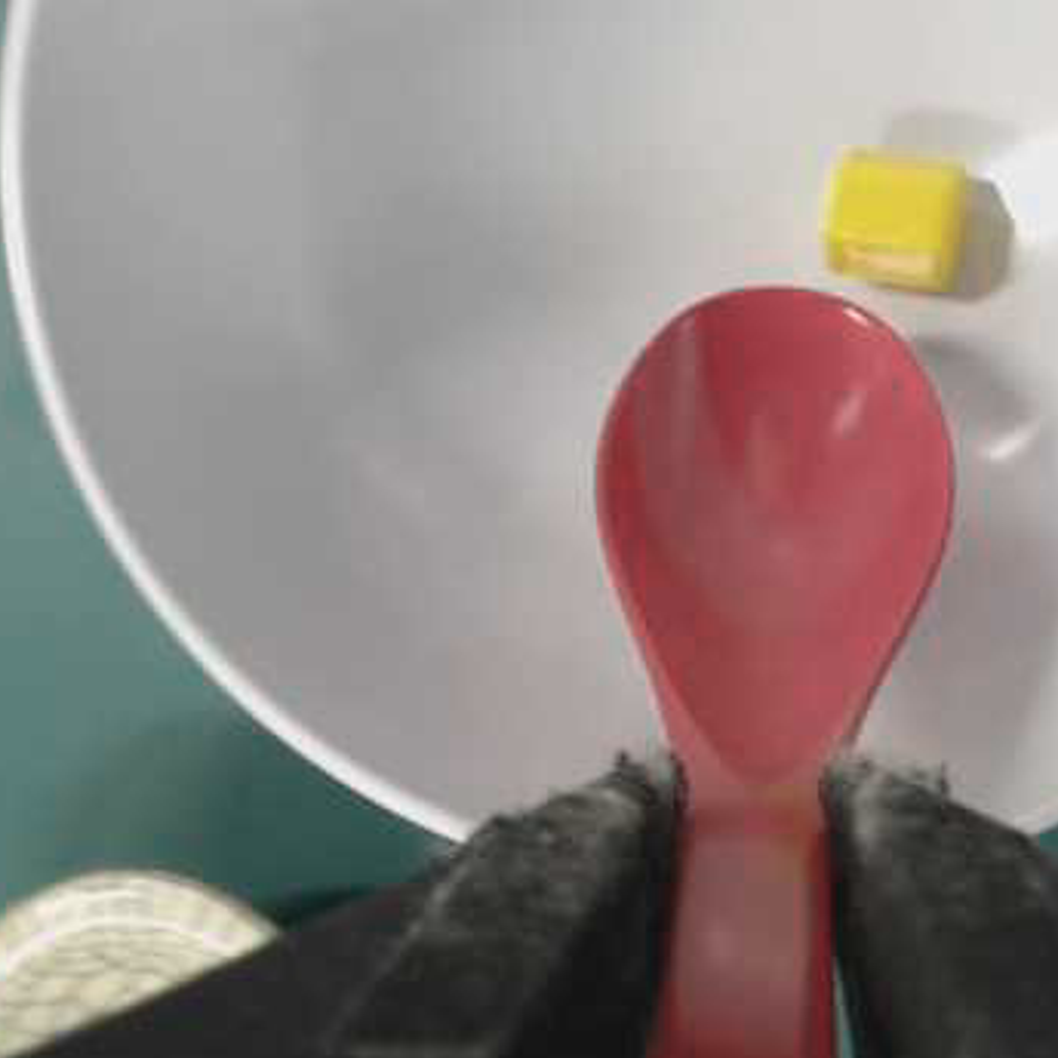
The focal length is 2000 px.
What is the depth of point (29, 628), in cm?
28.9
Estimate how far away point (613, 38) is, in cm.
24.3
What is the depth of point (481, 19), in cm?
23.6
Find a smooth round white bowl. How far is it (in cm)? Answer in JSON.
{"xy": [358, 216], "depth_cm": 23.2}
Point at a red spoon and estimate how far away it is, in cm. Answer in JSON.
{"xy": [755, 502], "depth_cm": 18.3}
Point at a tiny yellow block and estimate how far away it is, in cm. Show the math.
Location: (893, 216)
Opposite edges: (827, 211), (961, 230)
Size in the image = sqrt((961 - 827)^2 + (230 - 211)^2) = 135 px
True size: about 1.6 cm
Distance = focal length * true size / size in the image = 2000 * 1.6 / 135 = 23.7 cm
